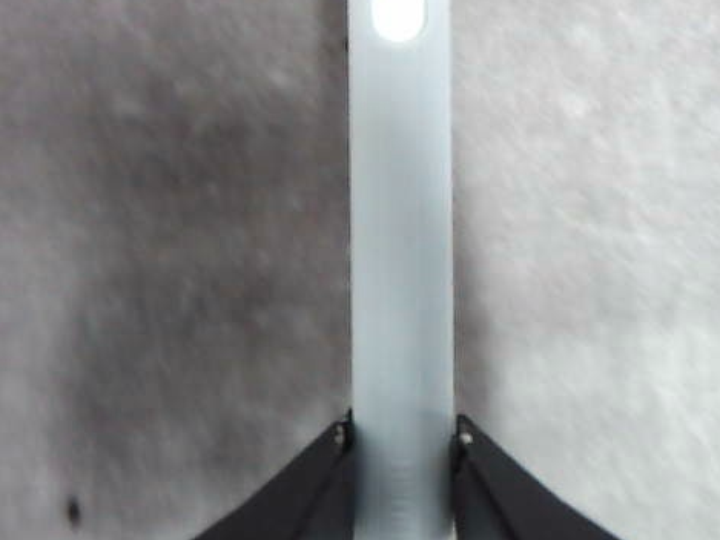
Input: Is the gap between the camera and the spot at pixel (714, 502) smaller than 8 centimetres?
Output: No.
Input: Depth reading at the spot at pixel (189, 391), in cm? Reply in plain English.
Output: From the viewpoint of this photo, the spot at pixel (189, 391) is 14.8 centimetres away.
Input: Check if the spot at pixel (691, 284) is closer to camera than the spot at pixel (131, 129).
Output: No.
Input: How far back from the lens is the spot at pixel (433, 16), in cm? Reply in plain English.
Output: The z-distance from the camera to the spot at pixel (433, 16) is 11.5 centimetres.
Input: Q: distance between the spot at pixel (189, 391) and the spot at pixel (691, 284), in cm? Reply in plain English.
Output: The spot at pixel (189, 391) and the spot at pixel (691, 284) are 13.5 centimetres apart.
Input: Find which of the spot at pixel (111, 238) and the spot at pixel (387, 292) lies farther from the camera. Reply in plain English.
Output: Between the spot at pixel (111, 238) and the spot at pixel (387, 292), the object deeper in the scene is the spot at pixel (111, 238).
